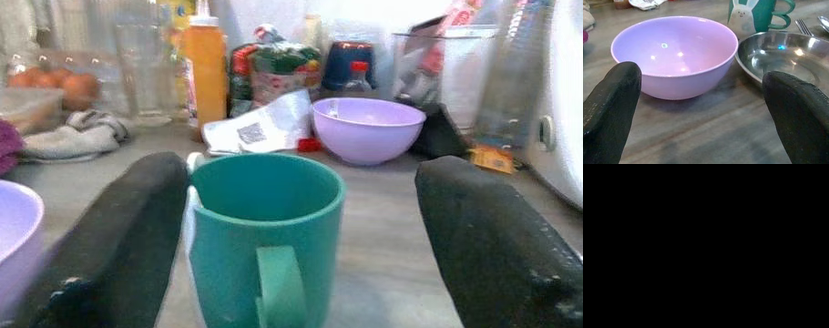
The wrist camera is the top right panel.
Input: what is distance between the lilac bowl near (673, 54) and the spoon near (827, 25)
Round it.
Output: approx 0.30 metres
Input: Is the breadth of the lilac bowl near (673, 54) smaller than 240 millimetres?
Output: yes
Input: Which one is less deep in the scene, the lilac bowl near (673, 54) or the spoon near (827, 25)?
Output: Looks like the lilac bowl.
